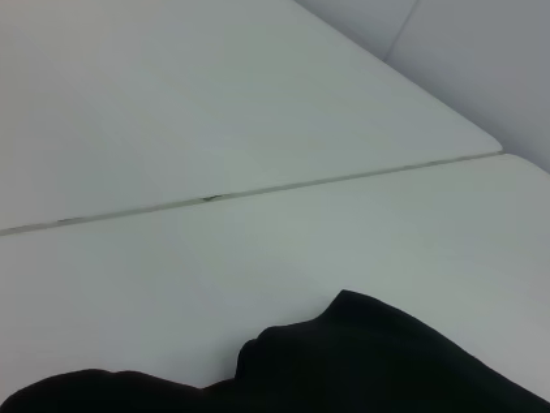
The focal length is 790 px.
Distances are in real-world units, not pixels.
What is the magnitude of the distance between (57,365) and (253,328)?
0.108m

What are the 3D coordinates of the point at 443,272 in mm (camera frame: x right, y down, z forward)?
(111, 44, 535)

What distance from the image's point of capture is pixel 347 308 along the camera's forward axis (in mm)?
421

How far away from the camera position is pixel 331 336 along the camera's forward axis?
372 mm

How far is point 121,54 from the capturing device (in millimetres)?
609

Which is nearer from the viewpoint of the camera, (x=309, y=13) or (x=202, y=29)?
(x=202, y=29)

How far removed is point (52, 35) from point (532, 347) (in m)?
0.394

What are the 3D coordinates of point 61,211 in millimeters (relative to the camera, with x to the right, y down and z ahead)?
(-109, 3, 400)

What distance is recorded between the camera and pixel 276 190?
0.529 meters

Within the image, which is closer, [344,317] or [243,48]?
[344,317]

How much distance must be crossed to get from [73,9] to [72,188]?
274mm

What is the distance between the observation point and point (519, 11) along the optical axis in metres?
0.844

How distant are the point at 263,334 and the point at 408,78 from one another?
610mm

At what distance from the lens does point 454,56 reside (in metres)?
0.890

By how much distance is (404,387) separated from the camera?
37.1 centimetres

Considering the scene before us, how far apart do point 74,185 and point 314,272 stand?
0.145m

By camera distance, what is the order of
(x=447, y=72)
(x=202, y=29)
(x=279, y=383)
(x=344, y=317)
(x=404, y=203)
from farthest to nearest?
(x=447, y=72)
(x=202, y=29)
(x=404, y=203)
(x=344, y=317)
(x=279, y=383)

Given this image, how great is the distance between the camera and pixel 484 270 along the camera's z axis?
1.858 feet

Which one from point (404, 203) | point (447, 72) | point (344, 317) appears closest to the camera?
point (344, 317)

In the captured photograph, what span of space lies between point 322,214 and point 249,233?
0.080 m

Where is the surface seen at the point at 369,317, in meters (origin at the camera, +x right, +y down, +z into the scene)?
(0.049, 0.057, 0.415)

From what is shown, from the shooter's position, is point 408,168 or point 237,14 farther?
point 237,14

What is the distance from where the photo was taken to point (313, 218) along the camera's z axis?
0.518 m
